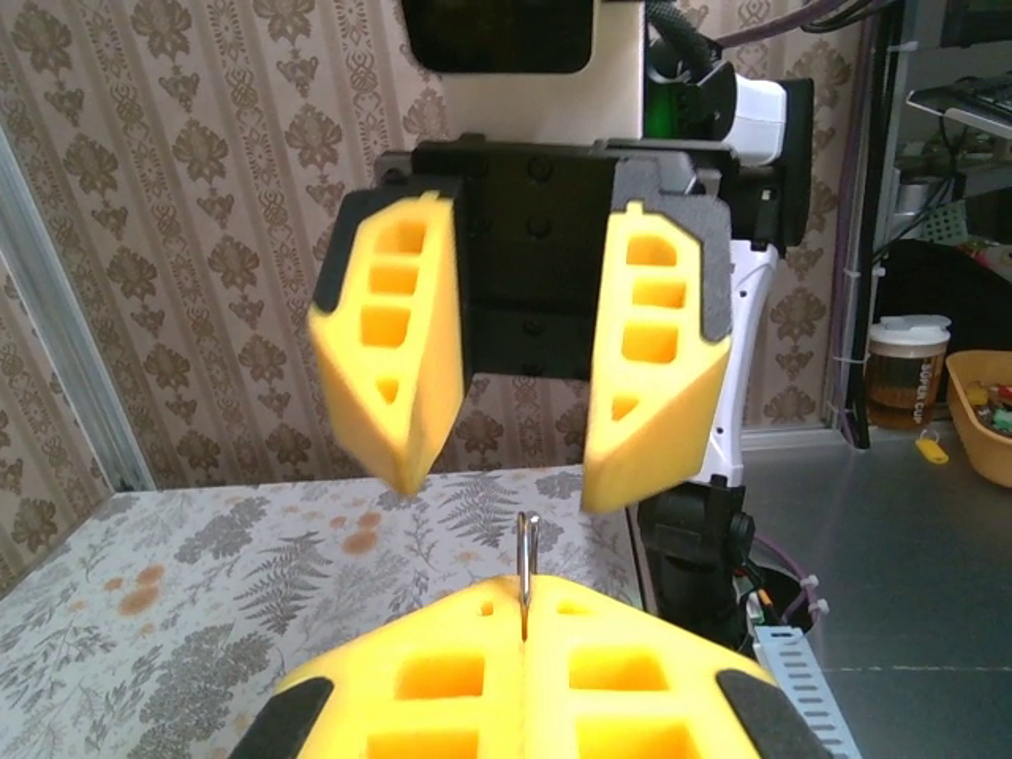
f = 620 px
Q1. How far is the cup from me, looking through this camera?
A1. 73.9 cm.

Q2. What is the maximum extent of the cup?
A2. 14.2 cm.

